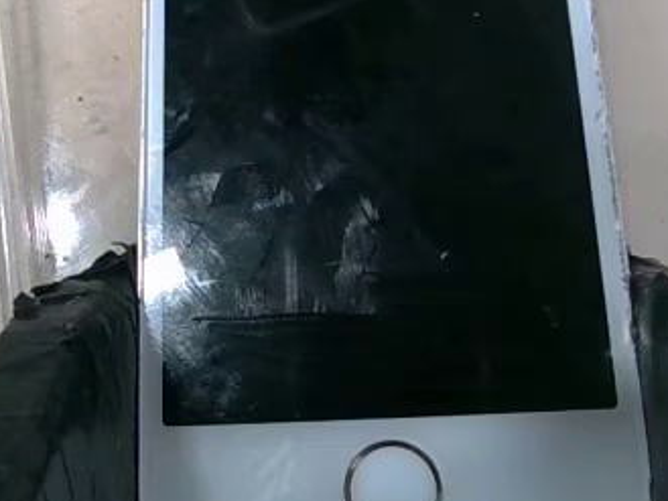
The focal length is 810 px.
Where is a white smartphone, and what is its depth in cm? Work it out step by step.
Location: (390, 384)
Endpoints: (147, 156), (610, 156)
Size in pixels = 610 - 147 = 463 px
Physical size ≈ 5.5 cm
Depth = focal length * physical size / size in pixels = 810 * 5.5 / 463 = 9.6 cm
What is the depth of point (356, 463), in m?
0.09
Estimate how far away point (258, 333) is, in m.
0.09
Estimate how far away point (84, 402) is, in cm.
7.2
